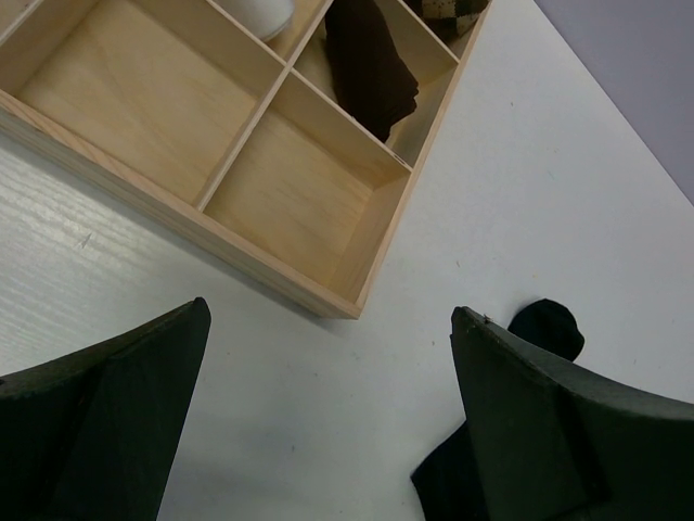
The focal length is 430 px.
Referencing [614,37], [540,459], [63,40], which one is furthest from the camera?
[614,37]

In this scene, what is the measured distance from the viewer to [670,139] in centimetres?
56.9

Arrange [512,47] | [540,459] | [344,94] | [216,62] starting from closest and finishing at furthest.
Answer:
1. [540,459]
2. [216,62]
3. [344,94]
4. [512,47]

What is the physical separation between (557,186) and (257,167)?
0.349m

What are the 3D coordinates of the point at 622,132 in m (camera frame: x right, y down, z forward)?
(0.369, -0.173, 0.558)

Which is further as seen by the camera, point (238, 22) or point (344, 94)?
point (344, 94)

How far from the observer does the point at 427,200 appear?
0.369 m

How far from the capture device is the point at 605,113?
540 mm

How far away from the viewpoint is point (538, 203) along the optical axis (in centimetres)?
44.9

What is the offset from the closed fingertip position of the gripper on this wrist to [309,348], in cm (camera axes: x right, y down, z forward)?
(-1.9, 4.2, 14.9)

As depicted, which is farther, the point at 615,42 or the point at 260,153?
the point at 615,42

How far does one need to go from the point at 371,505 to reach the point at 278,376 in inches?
4.90

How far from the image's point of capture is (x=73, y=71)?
9.36 inches

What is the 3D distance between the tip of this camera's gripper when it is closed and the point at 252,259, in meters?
0.106

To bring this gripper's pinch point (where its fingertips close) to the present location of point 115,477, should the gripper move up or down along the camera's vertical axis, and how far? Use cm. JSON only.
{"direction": "down", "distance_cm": 2.9}

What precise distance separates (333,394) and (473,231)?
19.8cm

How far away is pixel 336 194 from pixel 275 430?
0.562 ft

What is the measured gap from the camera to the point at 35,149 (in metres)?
0.222

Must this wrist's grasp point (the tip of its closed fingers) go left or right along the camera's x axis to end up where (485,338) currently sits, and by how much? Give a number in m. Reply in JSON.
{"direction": "right", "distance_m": 0.044}

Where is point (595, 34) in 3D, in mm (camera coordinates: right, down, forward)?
(293, -268, 491)

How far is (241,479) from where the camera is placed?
0.873 feet

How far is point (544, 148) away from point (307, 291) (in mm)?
351

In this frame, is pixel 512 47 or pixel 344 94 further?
pixel 512 47

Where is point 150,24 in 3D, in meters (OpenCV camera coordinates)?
(-0.121, -0.148, 0.260)

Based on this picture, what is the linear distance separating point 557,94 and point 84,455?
554 millimetres

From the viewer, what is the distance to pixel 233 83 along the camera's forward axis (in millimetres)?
284

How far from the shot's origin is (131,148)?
249 mm
